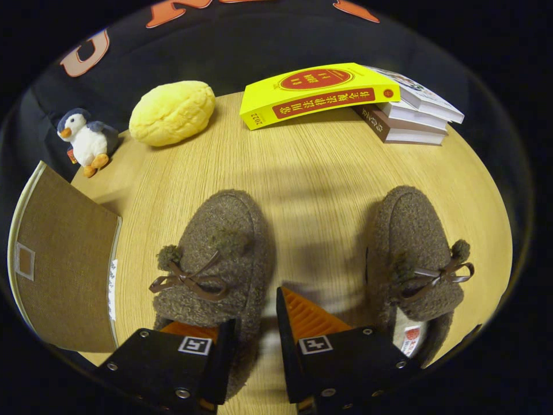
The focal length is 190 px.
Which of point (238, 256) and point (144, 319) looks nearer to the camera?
point (238, 256)

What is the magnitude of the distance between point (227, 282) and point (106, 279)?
212 mm

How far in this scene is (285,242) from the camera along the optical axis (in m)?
0.190

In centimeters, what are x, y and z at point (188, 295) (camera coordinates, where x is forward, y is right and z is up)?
(9.6, -5.4, -6.3)

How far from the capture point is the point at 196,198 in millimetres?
232

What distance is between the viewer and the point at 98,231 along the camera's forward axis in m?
0.170

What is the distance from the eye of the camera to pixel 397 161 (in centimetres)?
23.0

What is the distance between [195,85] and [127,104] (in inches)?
17.82

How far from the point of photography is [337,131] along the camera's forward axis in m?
0.270

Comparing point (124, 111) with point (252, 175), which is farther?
point (124, 111)

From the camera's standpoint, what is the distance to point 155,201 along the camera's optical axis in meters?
0.239

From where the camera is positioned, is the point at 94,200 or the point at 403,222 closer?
the point at 403,222

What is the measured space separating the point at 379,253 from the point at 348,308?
7.1 cm

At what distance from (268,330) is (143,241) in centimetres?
20.0

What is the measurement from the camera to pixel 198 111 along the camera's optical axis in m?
0.255

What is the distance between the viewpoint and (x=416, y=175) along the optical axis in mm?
215

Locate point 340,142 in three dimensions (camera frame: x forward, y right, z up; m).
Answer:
(0.256, 0.097, 0.110)

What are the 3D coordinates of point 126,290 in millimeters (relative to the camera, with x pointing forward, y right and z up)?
(166, -193, -124)

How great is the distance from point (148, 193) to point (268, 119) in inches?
9.20

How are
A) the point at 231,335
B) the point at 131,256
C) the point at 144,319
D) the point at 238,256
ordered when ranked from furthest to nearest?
the point at 131,256
the point at 144,319
the point at 238,256
the point at 231,335

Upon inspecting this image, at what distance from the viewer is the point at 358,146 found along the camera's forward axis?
250 millimetres

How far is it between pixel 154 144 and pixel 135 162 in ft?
0.267

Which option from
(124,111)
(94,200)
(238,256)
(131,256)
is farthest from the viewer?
(124,111)
